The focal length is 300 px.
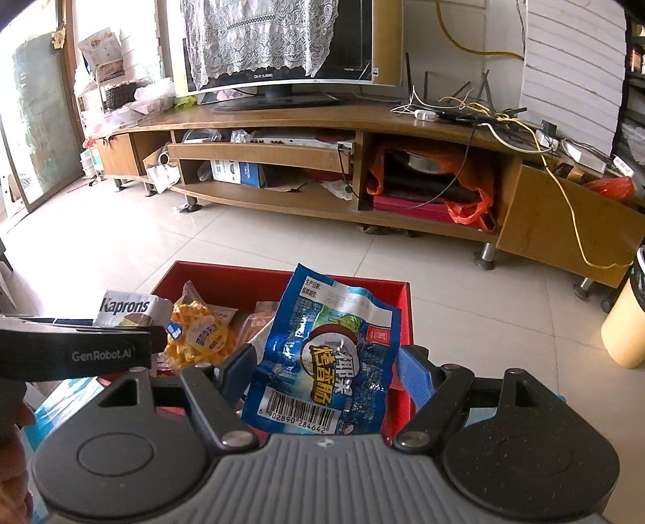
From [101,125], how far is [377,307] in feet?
5.609

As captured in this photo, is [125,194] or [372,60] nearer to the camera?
[372,60]

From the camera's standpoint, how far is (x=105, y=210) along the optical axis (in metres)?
1.239

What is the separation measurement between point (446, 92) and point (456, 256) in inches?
21.94

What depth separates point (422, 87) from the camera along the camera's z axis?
82.1 centimetres

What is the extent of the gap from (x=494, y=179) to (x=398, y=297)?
0.676 meters

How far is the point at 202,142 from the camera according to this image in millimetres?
851

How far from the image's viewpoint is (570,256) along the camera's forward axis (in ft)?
1.914

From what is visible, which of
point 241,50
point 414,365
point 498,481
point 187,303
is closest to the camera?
point 498,481

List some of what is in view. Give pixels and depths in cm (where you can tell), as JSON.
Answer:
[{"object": "yellow waffle bag", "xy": [200, 336], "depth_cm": 25.2}, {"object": "blue sausage snack bag", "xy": [326, 355], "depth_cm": 13.0}, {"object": "cream bin", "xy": [624, 322]}]

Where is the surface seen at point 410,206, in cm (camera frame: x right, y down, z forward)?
(22.4, -19.3, 75.5)

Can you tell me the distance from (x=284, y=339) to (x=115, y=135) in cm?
155.2

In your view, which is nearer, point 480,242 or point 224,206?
point 480,242

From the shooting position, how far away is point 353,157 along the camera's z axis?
28.23 inches

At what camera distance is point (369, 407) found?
12.4 centimetres

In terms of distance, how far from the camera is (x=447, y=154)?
26.46 inches

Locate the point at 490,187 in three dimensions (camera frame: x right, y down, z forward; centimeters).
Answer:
(44.7, -25.2, 70.2)

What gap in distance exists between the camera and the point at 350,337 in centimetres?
13.6
